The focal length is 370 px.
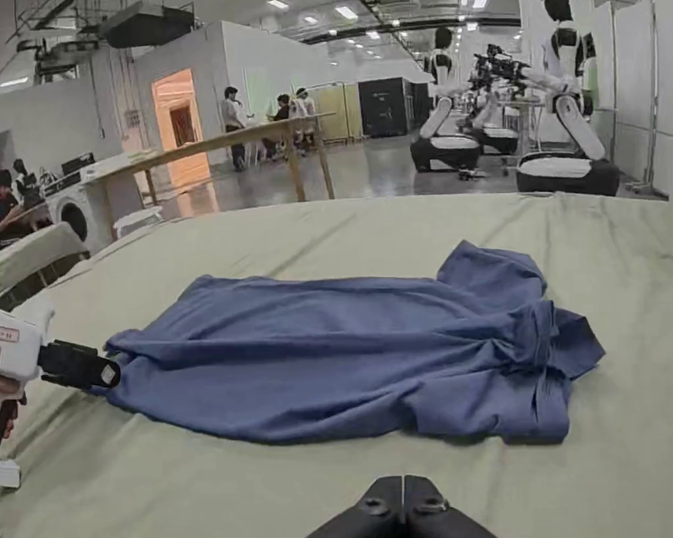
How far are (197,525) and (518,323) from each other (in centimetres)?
35.1

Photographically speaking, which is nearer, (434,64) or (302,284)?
(302,284)

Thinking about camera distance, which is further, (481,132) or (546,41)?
(481,132)

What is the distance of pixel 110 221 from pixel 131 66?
20.788 feet

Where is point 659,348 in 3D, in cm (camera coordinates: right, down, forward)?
(36.5, 8.0, 30.7)

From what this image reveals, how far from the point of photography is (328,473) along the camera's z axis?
0.272 meters

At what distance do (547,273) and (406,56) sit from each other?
7.733m

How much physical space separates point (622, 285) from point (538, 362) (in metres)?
0.278

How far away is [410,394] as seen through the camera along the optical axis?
307 mm

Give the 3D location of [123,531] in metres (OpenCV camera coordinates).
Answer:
(-0.199, 0.212, 0.239)

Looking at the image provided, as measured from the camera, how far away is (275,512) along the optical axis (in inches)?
9.66

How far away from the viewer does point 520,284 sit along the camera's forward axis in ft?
1.457

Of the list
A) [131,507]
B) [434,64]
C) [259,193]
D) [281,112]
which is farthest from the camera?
[281,112]

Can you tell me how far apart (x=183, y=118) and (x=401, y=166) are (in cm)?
499.9

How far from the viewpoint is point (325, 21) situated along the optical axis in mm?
6813

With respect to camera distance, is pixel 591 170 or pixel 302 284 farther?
pixel 591 170

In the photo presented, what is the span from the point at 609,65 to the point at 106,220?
4.864 meters

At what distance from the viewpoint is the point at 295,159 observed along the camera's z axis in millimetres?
2036

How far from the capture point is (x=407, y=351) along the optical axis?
0.381 metres

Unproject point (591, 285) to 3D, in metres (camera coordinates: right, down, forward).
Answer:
(0.369, 0.014, 0.456)

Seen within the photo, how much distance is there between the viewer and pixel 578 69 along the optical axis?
1781 millimetres

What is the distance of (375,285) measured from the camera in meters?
0.538

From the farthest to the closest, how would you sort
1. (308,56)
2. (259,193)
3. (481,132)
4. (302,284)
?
(308,56) → (259,193) → (481,132) → (302,284)
